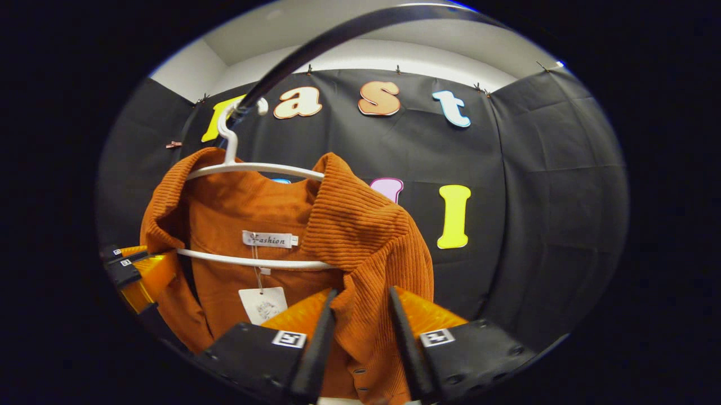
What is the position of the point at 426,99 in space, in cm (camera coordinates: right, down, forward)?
(34.0, -64.8, 75.4)

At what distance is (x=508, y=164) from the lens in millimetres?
725

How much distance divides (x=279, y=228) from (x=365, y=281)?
0.328 feet

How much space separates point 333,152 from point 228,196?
0.592 meters

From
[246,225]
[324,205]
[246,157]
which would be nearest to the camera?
[324,205]

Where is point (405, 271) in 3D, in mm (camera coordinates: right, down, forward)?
(36, 60, 136)

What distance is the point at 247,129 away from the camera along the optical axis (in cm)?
67.7

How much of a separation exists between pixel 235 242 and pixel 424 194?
2.200ft

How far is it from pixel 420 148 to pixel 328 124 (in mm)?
418

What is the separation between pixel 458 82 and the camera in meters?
0.815

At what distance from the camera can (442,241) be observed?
0.683 meters

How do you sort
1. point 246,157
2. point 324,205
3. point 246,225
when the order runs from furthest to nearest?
1. point 246,157
2. point 246,225
3. point 324,205

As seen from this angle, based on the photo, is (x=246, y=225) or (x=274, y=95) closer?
(x=246, y=225)

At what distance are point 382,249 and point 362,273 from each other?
0.027 metres

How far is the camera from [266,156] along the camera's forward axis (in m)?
0.673

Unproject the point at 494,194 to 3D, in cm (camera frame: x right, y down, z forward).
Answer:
(65.6, -7.0, 72.0)

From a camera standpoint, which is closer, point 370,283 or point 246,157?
point 370,283

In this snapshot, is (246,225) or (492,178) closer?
(246,225)

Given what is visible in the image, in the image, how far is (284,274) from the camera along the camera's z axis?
15.5 cm

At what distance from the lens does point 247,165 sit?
0.441ft

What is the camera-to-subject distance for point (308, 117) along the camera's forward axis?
0.703 m

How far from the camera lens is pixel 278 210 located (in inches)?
6.73

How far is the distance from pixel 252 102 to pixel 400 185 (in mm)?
618
